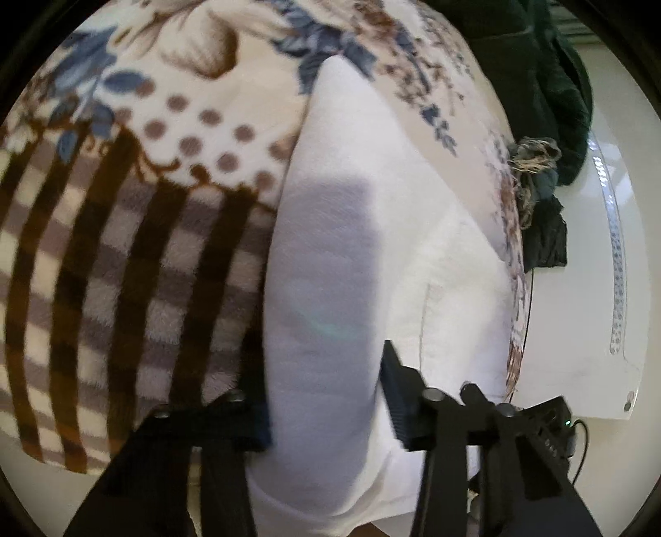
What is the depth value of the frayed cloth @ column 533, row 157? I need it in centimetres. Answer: The range from the camera to the frayed cloth @ column 533, row 157 is 37.1 cm.
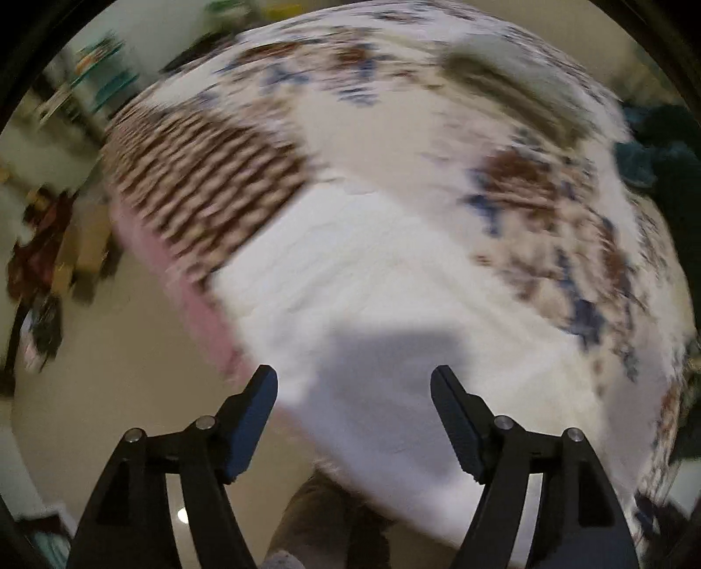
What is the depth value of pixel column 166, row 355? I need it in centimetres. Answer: The range from the camera to pixel column 166, row 355 is 78.7 cm.
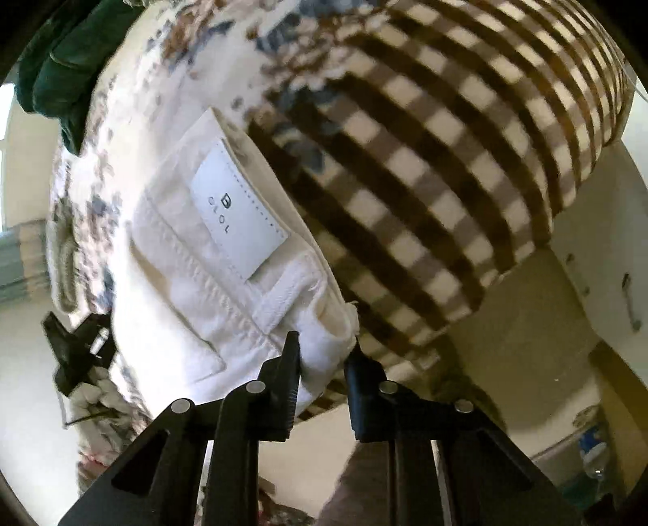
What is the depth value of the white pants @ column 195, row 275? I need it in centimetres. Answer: The range from the camera to the white pants @ column 195, row 275 is 17.4 cm.
